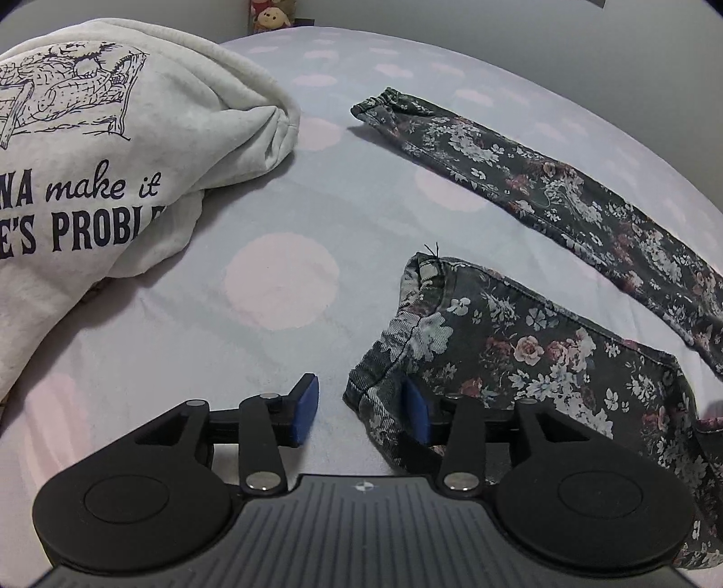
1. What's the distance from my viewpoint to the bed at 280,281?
21.5 cm.
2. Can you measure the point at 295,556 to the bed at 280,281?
18.5 cm.
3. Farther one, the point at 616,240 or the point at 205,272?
The point at 616,240.
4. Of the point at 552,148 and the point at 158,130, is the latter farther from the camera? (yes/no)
No.
